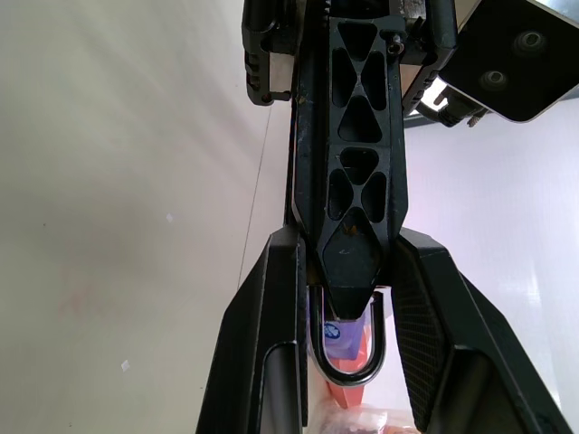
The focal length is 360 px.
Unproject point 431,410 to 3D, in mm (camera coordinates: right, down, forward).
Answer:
(27, 36, 66)

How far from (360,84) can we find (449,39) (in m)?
0.031

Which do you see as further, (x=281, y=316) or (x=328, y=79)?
(x=328, y=79)

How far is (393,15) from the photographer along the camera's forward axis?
9.2 cm

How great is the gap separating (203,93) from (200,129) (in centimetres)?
3.6

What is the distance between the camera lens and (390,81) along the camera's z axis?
3.57 inches

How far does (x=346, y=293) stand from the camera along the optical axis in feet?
0.270

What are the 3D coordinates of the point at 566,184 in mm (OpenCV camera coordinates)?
(590, -68, 739)

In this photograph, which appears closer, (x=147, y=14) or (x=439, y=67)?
(x=439, y=67)

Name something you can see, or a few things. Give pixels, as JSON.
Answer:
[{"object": "shackle", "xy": [348, 363]}]

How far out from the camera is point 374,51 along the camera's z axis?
0.291 feet

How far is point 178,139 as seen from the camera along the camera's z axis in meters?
0.273

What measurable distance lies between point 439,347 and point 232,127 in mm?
331

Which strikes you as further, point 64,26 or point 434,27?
point 64,26

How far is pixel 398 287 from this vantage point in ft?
0.258

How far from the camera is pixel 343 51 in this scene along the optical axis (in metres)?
0.089

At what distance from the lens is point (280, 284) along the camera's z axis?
0.223 ft

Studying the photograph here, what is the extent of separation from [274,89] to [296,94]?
0.091ft
